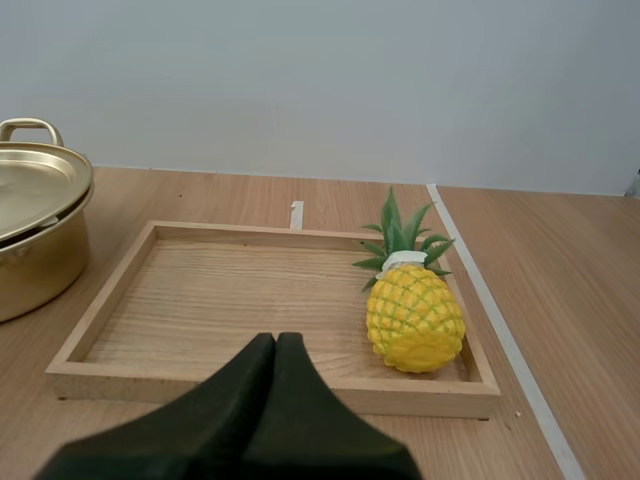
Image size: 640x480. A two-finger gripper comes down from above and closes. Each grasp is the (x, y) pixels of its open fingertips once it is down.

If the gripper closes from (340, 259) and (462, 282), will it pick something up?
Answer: Yes

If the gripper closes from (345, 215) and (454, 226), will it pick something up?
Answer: No

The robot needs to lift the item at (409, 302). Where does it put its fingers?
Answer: [[366, 279], [454, 280]]

